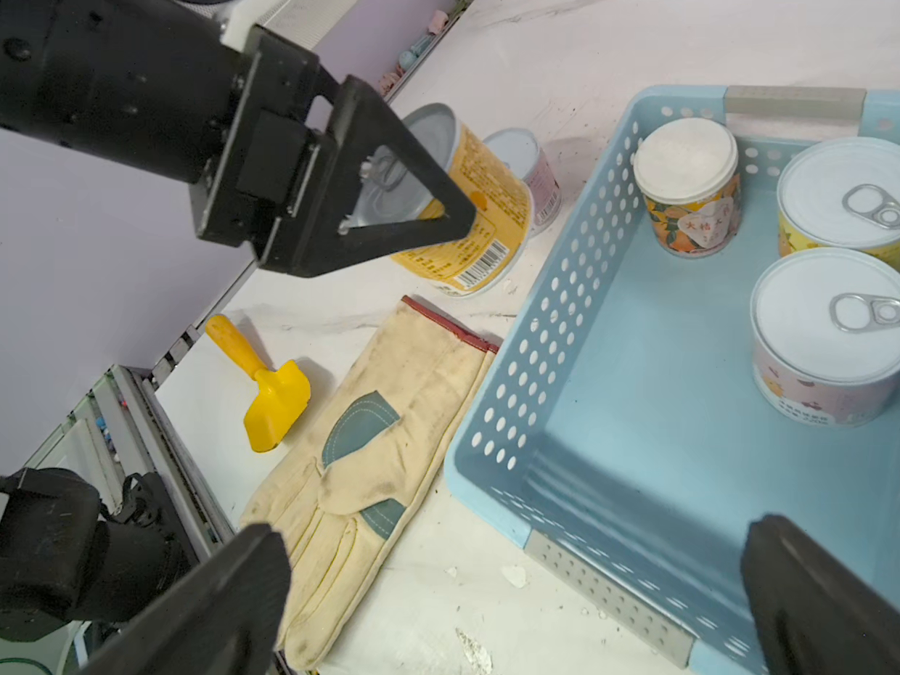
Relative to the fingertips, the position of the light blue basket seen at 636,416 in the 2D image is higher.
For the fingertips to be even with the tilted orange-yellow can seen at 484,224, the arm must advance 16.5 cm.
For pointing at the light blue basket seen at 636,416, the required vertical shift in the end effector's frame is down.
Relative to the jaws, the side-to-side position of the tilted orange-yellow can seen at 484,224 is 1.5 cm to the left.
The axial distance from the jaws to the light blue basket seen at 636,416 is 18.9 cm.
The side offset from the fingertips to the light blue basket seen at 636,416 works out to 8.2 cm to the right.
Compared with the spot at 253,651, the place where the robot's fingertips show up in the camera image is higher.
